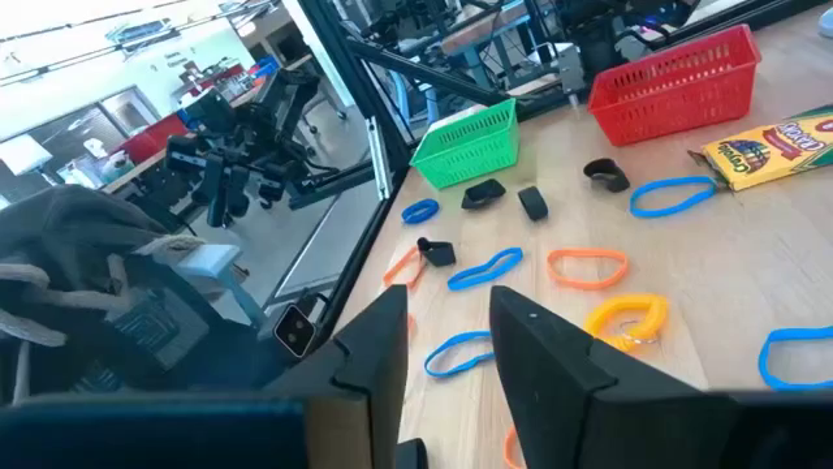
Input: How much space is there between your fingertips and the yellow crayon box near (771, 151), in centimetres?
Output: 37.7 centimetres
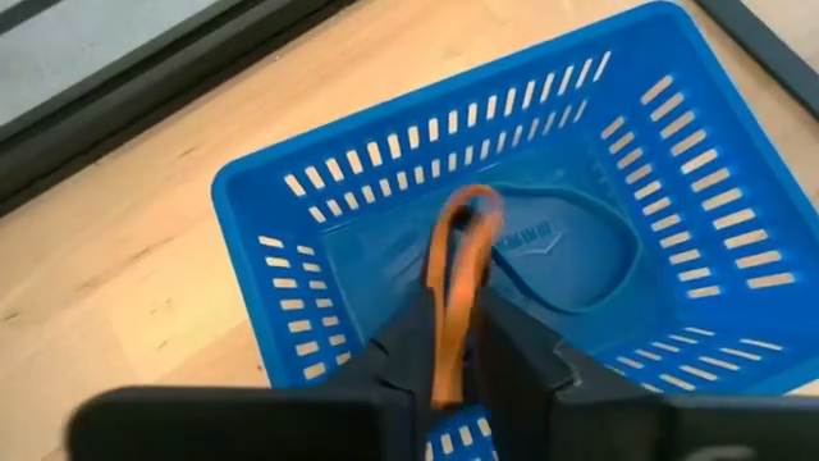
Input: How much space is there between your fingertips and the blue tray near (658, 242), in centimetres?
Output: 10.1 centimetres
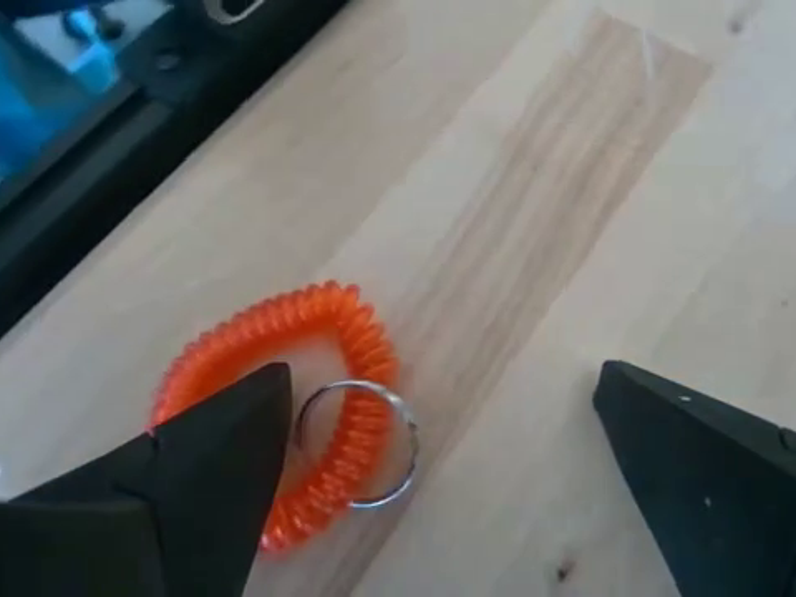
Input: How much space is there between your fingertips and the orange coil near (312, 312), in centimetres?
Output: 3.3 centimetres
